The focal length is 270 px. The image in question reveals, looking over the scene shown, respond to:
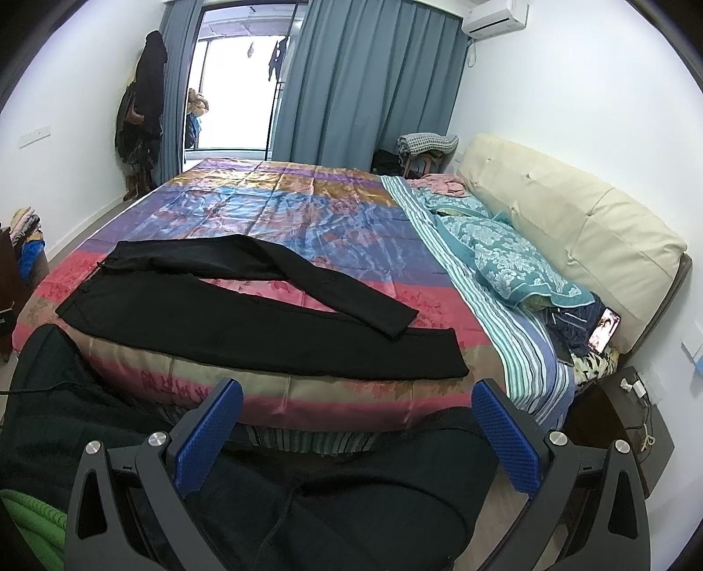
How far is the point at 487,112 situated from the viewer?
1.69 meters

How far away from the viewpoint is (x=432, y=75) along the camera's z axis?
2171 mm

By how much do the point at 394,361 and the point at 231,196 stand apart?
101.7 centimetres

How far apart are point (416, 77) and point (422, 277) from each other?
2850mm

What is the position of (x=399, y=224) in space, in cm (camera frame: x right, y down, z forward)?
(20.3, -34.3, 115.3)

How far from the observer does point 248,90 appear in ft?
9.41

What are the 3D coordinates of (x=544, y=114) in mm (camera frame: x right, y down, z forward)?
(1153, -1137, 1027)

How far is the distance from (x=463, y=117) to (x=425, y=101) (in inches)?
22.75

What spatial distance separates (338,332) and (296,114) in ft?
9.26

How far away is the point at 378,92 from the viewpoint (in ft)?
7.18

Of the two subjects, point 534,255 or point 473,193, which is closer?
point 534,255

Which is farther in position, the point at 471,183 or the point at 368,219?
the point at 471,183

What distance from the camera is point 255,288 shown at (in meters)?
0.56

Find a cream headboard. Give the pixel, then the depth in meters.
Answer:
(571, 220), 0.822 meters

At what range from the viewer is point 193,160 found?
10.601 ft

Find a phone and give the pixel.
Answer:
(604, 334)

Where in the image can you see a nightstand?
(624,413)

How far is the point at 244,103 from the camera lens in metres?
3.01

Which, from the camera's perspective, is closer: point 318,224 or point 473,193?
point 318,224

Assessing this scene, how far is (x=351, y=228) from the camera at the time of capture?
1004 mm
